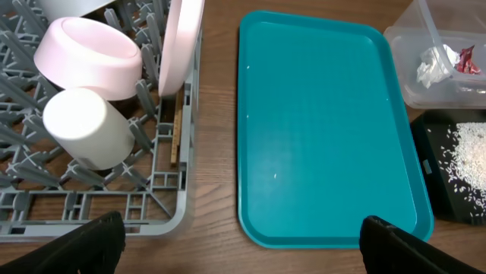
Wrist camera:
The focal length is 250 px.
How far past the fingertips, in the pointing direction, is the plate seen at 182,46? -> I'd say 18 cm.
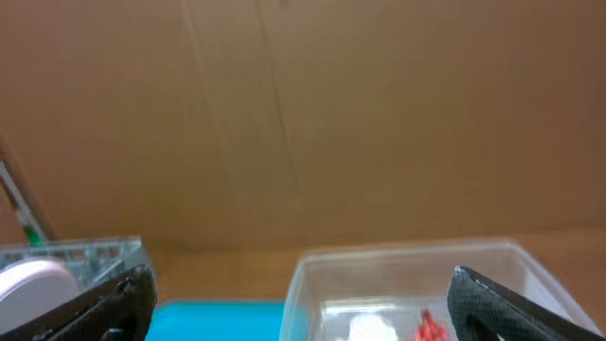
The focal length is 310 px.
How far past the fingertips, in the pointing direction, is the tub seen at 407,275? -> I'd say 29 cm.
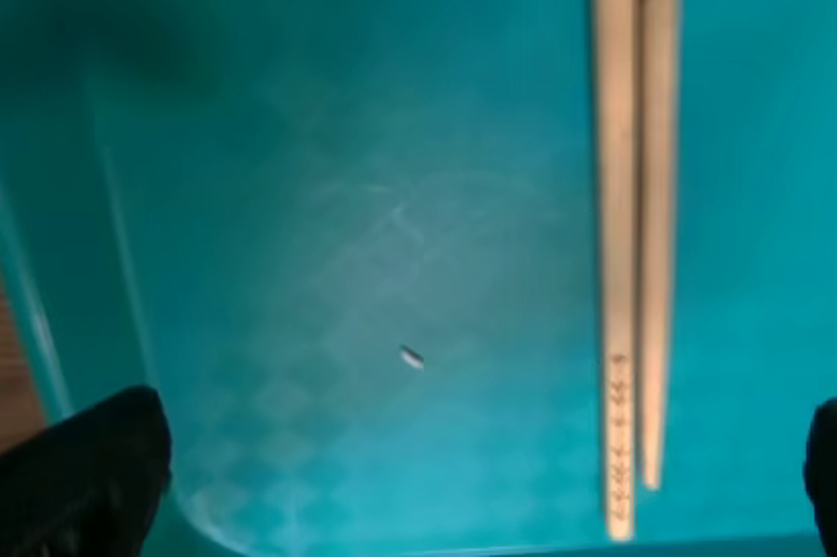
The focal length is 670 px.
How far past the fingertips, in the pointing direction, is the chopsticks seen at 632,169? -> I'd say 6 cm.
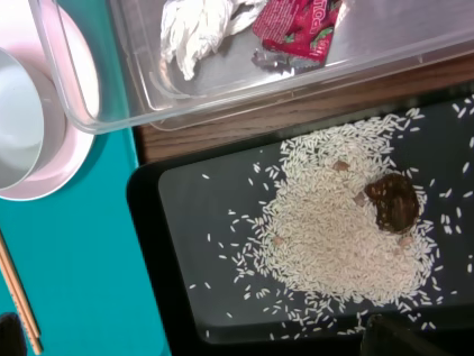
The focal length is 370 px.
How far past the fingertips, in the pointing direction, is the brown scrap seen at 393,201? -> I'd say 15 cm.
